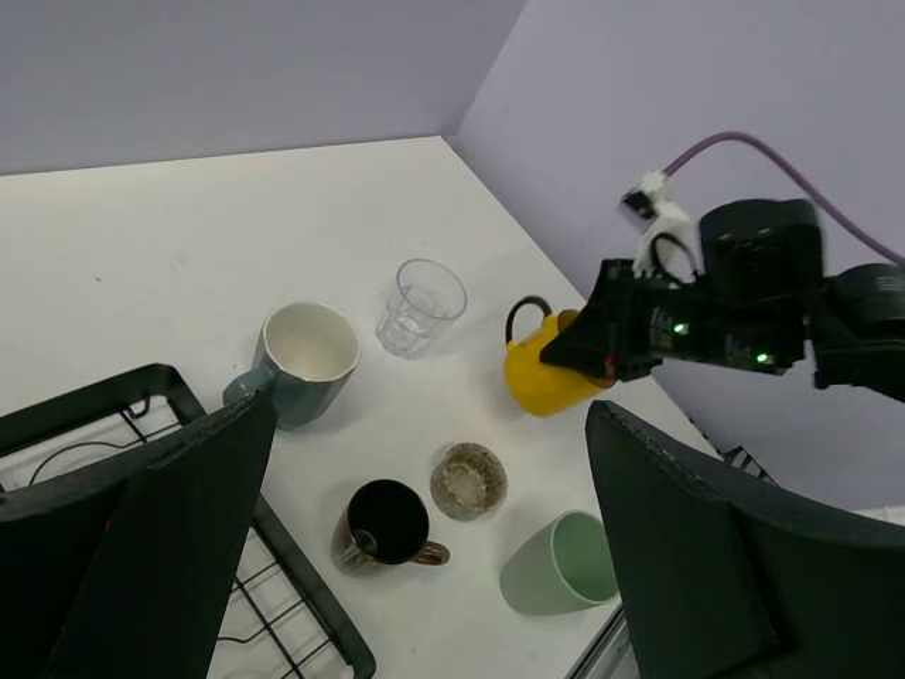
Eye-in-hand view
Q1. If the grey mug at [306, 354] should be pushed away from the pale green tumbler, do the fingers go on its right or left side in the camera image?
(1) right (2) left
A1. 1

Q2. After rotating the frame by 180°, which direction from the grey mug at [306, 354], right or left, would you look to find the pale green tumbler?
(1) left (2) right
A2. 1

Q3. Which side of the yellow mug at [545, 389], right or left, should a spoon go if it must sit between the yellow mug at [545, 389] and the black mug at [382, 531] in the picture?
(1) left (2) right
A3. 1

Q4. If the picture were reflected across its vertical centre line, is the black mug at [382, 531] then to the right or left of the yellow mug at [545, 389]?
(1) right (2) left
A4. 1

